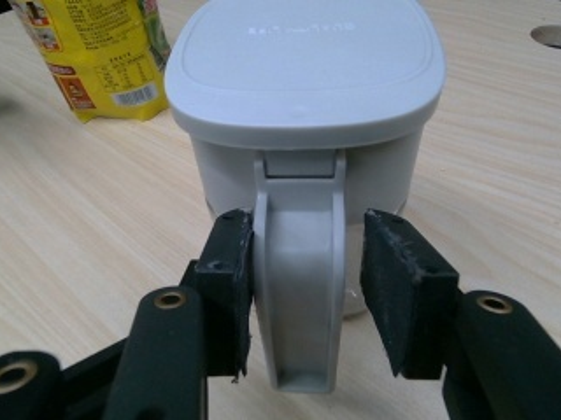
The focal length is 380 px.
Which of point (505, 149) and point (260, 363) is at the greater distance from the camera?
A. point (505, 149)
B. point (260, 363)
A
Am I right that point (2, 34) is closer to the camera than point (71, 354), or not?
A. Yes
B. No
B
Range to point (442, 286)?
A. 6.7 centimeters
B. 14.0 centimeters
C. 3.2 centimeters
A
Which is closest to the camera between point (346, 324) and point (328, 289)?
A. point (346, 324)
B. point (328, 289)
B
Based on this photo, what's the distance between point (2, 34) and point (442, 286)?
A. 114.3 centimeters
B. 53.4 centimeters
B
